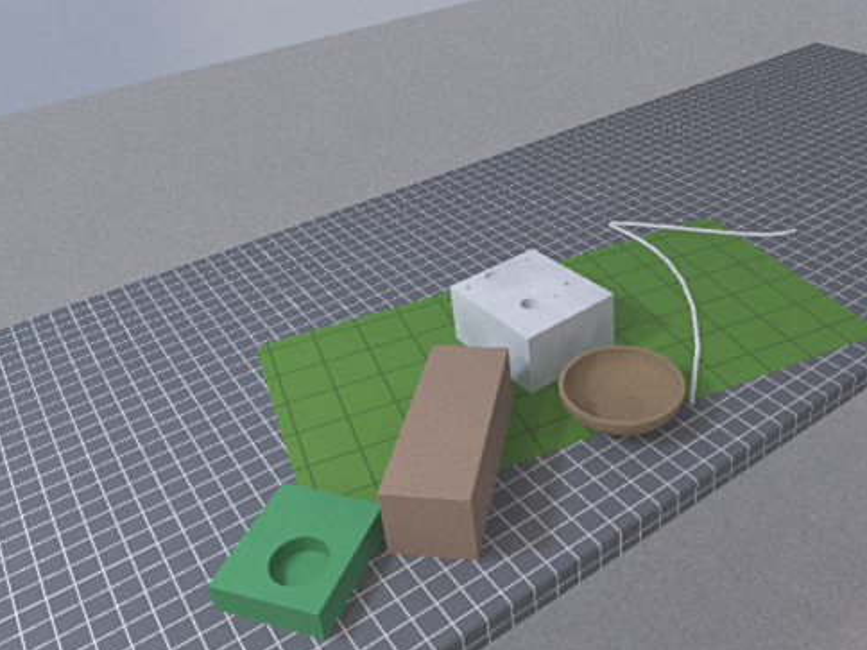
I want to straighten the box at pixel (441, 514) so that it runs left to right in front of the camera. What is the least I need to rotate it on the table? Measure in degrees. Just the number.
77
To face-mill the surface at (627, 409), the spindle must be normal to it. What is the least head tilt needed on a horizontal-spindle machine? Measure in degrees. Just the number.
90
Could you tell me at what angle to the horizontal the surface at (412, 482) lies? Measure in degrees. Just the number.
0
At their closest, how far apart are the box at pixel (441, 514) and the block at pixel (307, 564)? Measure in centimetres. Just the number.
0.8
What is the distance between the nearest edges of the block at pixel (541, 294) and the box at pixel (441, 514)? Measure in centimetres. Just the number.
2.2
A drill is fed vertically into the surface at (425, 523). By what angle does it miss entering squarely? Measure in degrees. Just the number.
90
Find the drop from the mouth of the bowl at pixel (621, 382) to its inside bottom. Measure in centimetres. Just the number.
3.1
